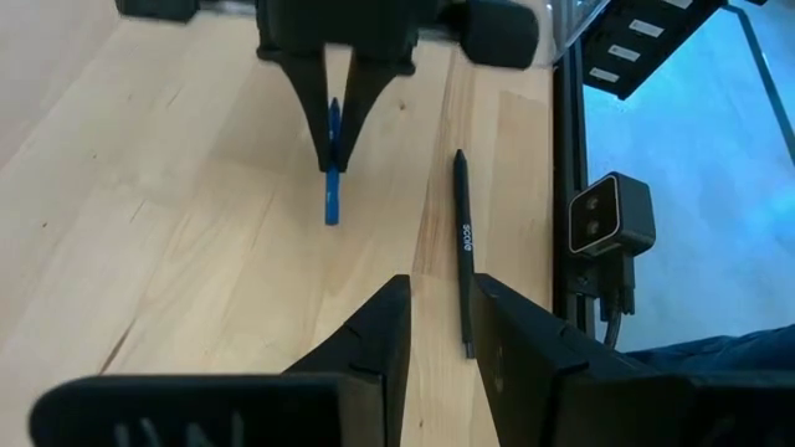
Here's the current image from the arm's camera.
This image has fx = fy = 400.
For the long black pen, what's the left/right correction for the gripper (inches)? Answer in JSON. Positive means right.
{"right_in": 1.1}
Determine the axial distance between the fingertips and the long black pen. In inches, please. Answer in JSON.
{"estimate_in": 5.6}
